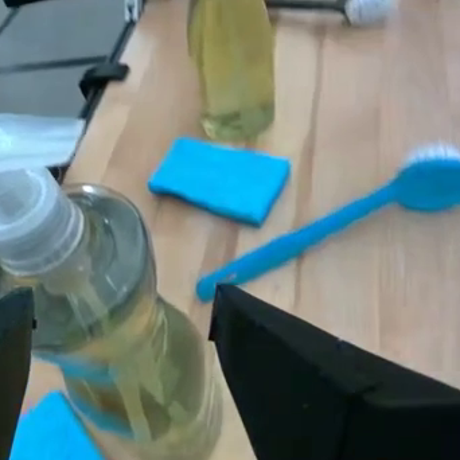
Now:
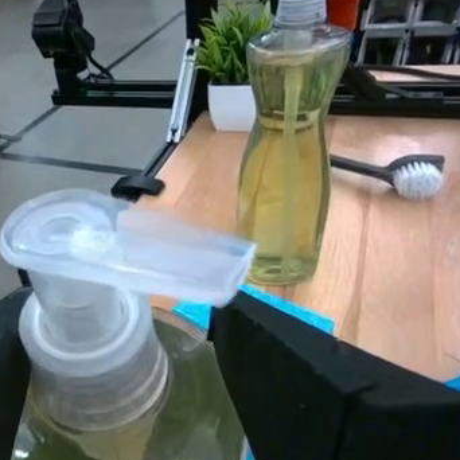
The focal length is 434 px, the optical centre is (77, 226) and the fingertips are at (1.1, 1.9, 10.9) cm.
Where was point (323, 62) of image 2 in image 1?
out of view
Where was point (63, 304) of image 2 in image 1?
out of view
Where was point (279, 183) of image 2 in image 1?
[222, 43]
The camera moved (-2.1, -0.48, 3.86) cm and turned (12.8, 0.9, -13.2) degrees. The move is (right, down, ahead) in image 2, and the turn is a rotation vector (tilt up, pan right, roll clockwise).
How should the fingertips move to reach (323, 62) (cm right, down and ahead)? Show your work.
In image 1: out of view, so can't triangulate
Depth: about 27.1 cm
Right of the camera: about 15.6 cm
Down from the camera: about -10.4 cm
Offset = (right, down, depth) - fingertips = (15.6, -10.4, 27.1) - (1.1, 1.9, 10.9) = (14.5, -12.3, 16.2) cm
Between the fingers? no
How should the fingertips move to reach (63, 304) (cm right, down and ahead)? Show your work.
In image 1: out of view, so can't triangulate
Depth: about 9.2 cm
Right of the camera = (x - centre x) * depth / focal length = (63 - 77) * 9.2 / 434 = -0.3 cm
Down from the camera = (y - centre y) * depth / focal length = (304 - 226) * 9.2 / 434 = 1.7 cm
Offset = (right, down, depth) - fingertips = (-0.3, 1.7, 9.2) - (1.1, 1.9, 10.9) = (-1.4, -0.2, -1.7) cm
Between the fingers? yes
